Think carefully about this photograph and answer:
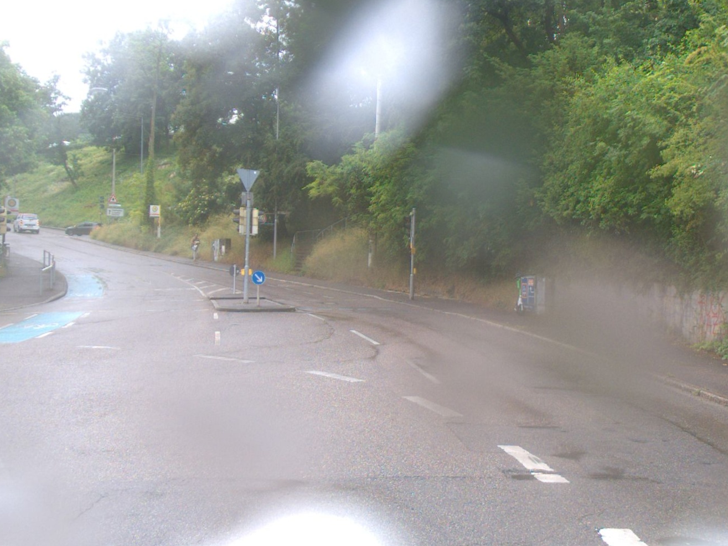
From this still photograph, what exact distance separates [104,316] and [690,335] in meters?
16.3

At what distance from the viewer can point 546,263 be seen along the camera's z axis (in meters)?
26.8

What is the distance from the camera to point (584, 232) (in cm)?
2358

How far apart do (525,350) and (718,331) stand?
3731 mm

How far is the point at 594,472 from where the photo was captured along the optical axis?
24.2 ft

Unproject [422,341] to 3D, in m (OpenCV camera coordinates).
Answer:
(1.25, 1.41, 19.13)

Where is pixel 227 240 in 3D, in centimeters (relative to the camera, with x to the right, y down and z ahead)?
(-886, -200, 5853)

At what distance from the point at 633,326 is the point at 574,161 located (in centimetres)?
410

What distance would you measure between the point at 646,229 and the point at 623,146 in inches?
72.5

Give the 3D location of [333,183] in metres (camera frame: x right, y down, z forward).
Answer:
(-1.39, -3.93, 41.47)

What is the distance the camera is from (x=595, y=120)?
1989 cm

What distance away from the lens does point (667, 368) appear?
552 inches

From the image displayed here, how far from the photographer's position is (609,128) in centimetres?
1959

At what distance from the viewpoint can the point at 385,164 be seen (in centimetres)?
3386

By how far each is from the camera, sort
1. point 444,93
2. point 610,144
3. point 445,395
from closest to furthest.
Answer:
point 445,395 < point 610,144 < point 444,93

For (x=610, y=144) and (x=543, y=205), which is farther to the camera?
(x=543, y=205)

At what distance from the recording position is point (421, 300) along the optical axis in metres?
33.0

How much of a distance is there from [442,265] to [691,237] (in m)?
18.5

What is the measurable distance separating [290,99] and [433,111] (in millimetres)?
27435

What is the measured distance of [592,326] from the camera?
2234cm

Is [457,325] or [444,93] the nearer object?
[457,325]

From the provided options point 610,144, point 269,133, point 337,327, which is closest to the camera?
point 610,144

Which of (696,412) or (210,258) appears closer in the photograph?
(696,412)
